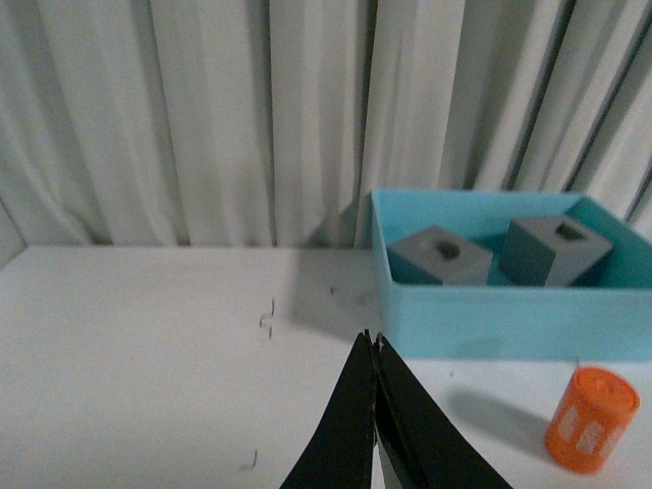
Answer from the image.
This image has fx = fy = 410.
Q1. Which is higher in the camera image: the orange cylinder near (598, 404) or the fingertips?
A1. the fingertips

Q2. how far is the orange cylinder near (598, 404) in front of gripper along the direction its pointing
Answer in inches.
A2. 5.0

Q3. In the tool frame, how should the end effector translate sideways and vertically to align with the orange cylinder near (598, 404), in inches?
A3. 7.7 right, 7.2 down

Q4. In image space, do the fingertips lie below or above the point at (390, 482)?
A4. above

